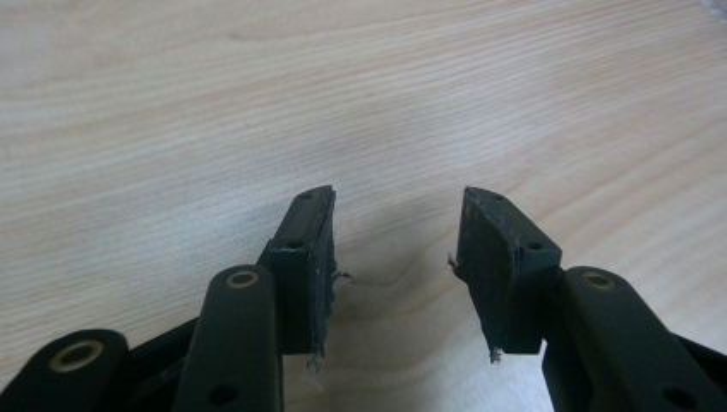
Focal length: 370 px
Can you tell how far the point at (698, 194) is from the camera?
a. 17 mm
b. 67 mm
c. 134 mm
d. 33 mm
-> c
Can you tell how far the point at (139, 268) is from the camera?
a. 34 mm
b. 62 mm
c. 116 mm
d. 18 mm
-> c
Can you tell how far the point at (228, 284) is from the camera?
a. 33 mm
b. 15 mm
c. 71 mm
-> c
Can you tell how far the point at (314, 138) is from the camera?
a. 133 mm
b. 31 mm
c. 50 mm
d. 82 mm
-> a
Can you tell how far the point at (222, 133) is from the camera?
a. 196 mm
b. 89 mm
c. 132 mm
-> c
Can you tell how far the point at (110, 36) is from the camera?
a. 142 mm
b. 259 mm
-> a
